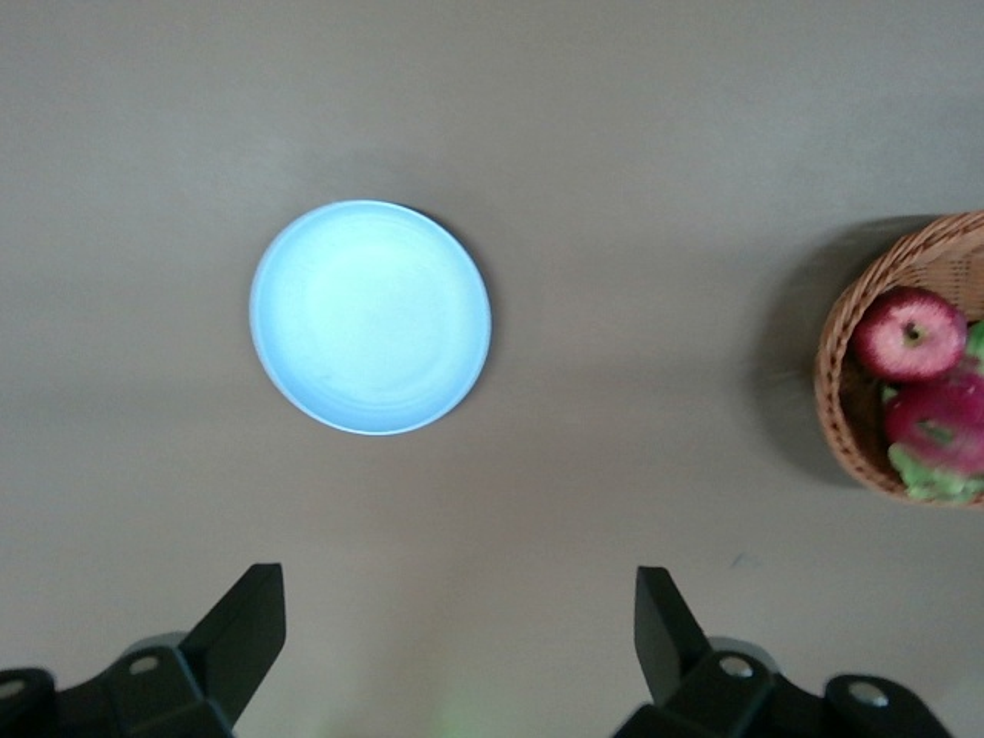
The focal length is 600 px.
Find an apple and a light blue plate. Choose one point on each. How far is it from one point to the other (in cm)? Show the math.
Apple: at (910, 337), depth ≈ 43.6 cm
Light blue plate: at (371, 315), depth ≈ 51.9 cm
Difference in the image plane ≈ 41.6 cm
Depth difference = 51.9 − 43.6 = 8.3 cm
Total distance = √(difference in the image plane² + depth difference²) = √(41.6² + 8.3²) = 42.4 cm
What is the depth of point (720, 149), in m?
0.486
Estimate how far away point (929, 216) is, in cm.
49.9
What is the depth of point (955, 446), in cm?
44.0
